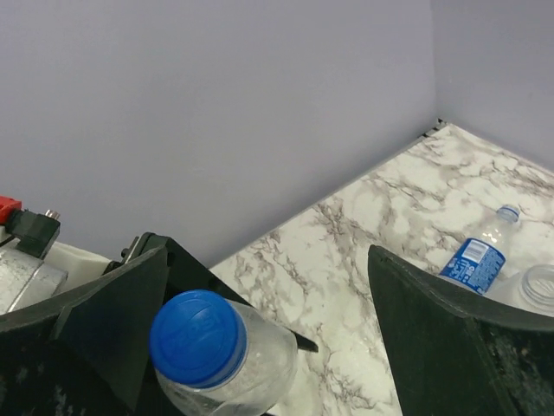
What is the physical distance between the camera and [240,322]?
11.1 centimetres

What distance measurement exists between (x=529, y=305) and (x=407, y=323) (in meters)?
0.275

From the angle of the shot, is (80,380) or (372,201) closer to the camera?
(80,380)

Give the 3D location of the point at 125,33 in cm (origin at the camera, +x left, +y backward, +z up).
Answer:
(21.6, -47.2, 24.9)

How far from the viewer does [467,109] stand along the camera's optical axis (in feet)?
2.333

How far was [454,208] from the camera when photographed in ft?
2.053

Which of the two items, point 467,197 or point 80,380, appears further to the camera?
point 467,197

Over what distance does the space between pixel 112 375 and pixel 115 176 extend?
546 mm

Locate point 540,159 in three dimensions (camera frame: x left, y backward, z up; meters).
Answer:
(-0.480, -0.617, 0.095)

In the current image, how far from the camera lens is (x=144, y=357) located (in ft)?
0.402

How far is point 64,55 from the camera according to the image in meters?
0.459

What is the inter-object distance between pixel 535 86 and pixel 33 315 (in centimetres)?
70.7

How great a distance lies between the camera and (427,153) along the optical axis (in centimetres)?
73.7

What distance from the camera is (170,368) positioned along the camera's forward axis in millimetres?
103

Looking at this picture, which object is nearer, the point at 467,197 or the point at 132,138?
the point at 132,138

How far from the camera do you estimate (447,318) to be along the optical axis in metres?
0.077

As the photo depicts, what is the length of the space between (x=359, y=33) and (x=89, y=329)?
0.661 m
